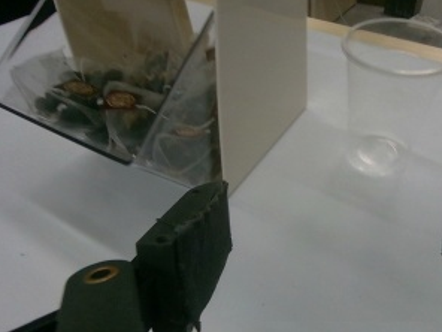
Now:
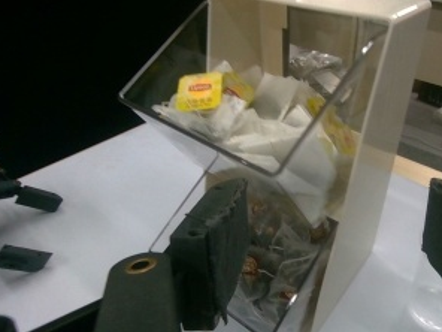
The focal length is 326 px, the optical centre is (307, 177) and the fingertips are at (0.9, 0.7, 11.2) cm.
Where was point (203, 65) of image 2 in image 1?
out of view
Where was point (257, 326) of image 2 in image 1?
[121, 154]
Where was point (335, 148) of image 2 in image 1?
out of view
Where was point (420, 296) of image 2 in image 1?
[360, 145]
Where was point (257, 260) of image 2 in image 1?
[136, 97]
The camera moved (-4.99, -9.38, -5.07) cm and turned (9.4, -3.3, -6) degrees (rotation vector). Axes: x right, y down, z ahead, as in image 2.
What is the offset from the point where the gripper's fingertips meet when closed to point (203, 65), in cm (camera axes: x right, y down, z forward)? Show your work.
In image 1: out of view, so can't triangulate
Depth by eye ≈ 23.9 cm
Right of the camera = (x - centre x) × depth / focal length = (203 - 307) × 23.9 / 326 = -7.6 cm
Down from the camera = (y - centre y) × depth / focal length = (65 - 177) × 23.9 / 326 = -8.2 cm
From the fingertips = (right, down, depth) - fingertips = (-7.6, -8.2, 23.9) - (0.9, 0.7, 11.2) = (-8.5, -8.9, 12.7) cm
Would the fingertips close on that exact spot? no
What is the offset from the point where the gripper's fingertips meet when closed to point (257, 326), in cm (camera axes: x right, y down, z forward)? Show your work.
In image 1: (121, 154)
Lens distortion: small
With the camera's turn undone = (121, 154) rotated by (-9.4, 3.3, 6) degrees = (146, 190)
Parallax in y = 190 - 326 = -136 px
Pixels from centre = 190 - 177 = 13 px
Depth = (focal length × move down - pixels from centre × move ahead) / parallax = (326 × (-9.38) - 13 × (-5.07)) / (-136) = (-3057.88 - (-65.91)) / (-136) = -2991.97 / (-136) = 22.0 cm
Right of the camera = (x - centre x) × depth / focal length = (257 - 307) × 22.0 / 326 = -3.4 cm
Down from the camera = (y - centre y) × depth / focal length = (326 - 177) × 22.0 / 326 = 10.1 cm
From the fingertips = (right, down, depth) - fingertips = (-3.4, 10.1, 22.0) - (0.9, 0.7, 11.2) = (-4.3, 9.4, 10.8) cm
Would the fingertips close on that exact spot? no
